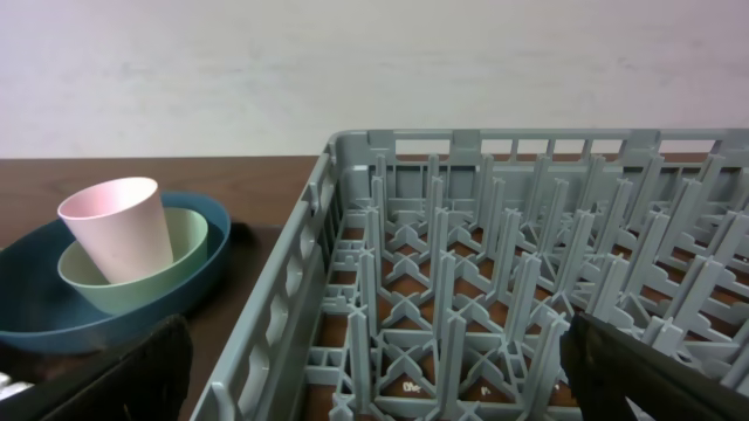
### How far apart are the fingertips and the pink cup seen at [134, 220]?
1) 73 millimeters
2) 181 millimeters
3) 287 millimeters
4) 115 millimeters
3) 287 millimeters

### How much does the wrist need to advance for the fingertips to be even with the pale green bowl seen at [115, 298]?
1) 162 millimeters
2) 84 millimeters
1) 162 millimeters

### For alignment with the pale green bowl seen at [115, 298], would you move the gripper left or right?
1) left
2) right
1) left

